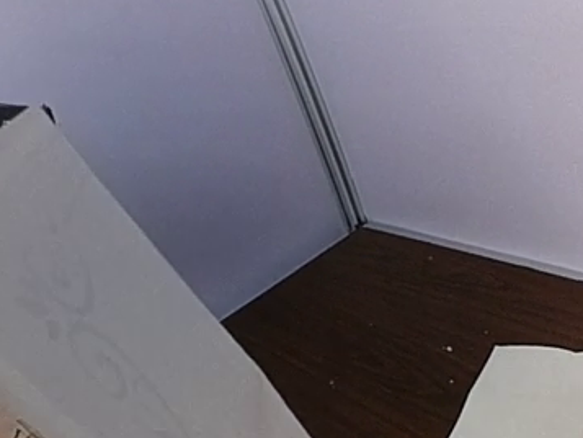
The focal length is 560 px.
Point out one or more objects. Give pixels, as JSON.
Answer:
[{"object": "letter", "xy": [98, 358]}]

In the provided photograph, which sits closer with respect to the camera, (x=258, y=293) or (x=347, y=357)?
(x=347, y=357)

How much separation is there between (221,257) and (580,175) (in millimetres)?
566

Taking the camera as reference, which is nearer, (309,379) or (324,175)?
(309,379)

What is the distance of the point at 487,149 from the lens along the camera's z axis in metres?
0.694

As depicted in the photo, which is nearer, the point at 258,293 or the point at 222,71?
the point at 222,71

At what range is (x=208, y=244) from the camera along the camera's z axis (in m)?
0.891

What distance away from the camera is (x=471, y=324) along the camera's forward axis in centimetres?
63.0

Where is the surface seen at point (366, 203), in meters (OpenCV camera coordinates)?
(0.133, -0.028, 0.982)

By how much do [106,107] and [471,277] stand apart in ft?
1.861

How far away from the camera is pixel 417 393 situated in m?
0.564

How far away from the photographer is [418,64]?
719mm

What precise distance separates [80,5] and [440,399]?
700 millimetres

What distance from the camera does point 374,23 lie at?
74.6 cm

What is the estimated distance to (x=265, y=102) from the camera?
0.916m

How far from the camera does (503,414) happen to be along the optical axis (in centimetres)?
48.6

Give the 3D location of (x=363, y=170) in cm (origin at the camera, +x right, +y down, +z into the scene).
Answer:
(12.4, -8.3, 94.7)

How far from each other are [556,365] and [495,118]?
1.009ft
